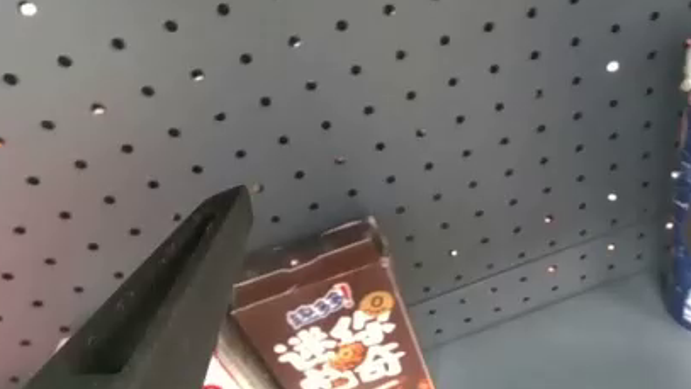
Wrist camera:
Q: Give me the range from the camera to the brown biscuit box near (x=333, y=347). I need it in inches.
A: about 13.6 in
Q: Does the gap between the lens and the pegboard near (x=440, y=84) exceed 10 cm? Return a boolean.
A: true
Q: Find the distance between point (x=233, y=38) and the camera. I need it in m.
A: about 0.285 m
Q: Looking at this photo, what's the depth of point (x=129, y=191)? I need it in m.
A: about 0.320 m
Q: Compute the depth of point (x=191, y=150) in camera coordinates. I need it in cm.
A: about 31.3 cm
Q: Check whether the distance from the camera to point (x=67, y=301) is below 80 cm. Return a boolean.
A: true
